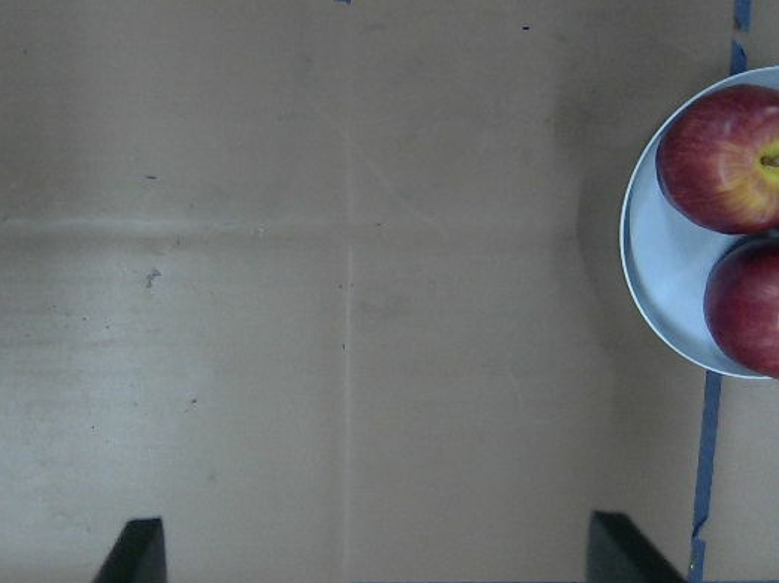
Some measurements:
Which of right or left would make the claim 'the apple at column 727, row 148 isn't on the gripper's ___' a lie, judging by the camera view? right
Which way should the plate at column 670, row 252 be pushed to move it toward the middle of the photo, right or left? left
